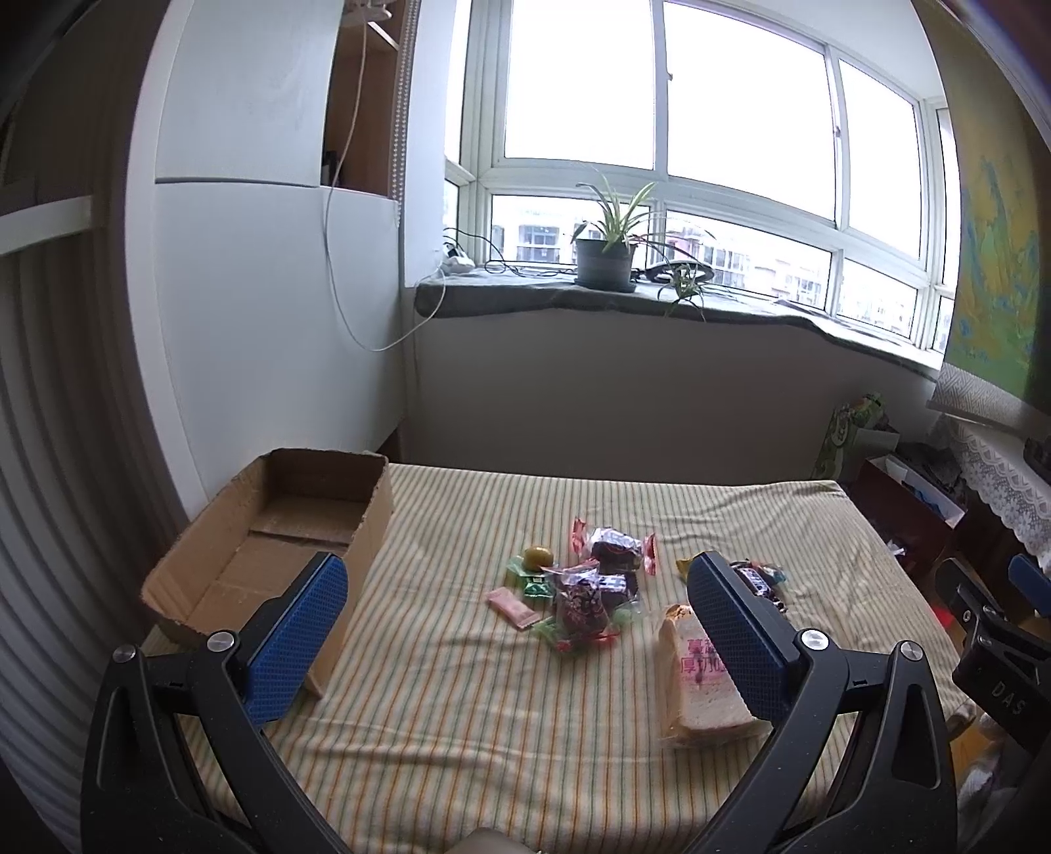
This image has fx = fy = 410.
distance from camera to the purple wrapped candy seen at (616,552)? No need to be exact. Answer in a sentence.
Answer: I'd estimate 36 cm.
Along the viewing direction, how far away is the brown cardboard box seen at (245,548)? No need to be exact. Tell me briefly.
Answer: Depth: 34 cm.
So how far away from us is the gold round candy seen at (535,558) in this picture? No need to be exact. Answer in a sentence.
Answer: I'd estimate 36 cm.
